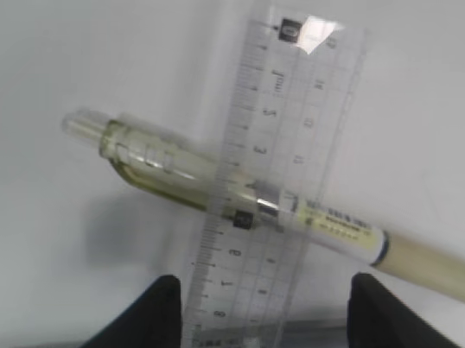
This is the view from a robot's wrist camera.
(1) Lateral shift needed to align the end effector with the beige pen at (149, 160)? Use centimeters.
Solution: Something like 3.3 centimeters left.
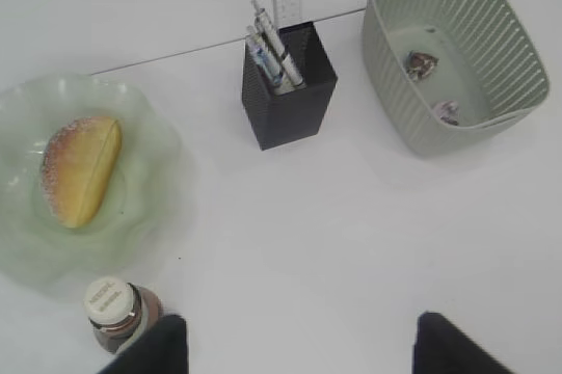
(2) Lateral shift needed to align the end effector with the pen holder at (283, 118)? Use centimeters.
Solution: Something like 1.4 centimeters left.
